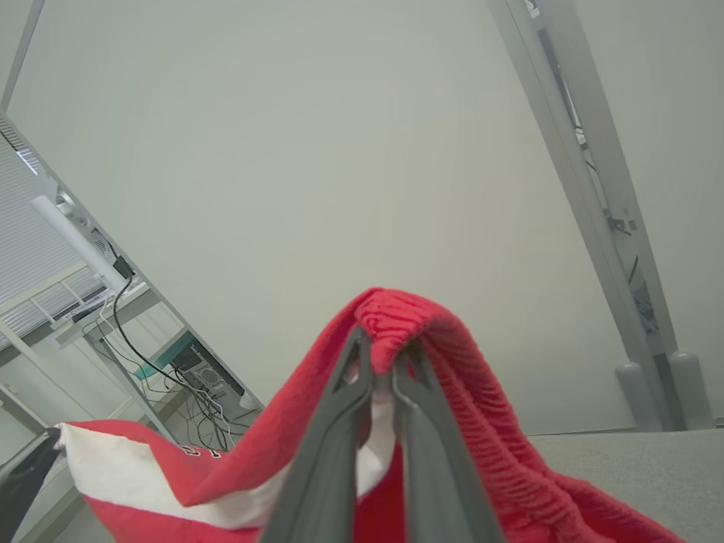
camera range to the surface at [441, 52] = 479mm
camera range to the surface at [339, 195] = 642mm
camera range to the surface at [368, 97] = 546mm
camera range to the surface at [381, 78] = 525mm
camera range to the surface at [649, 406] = 572mm
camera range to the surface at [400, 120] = 542mm
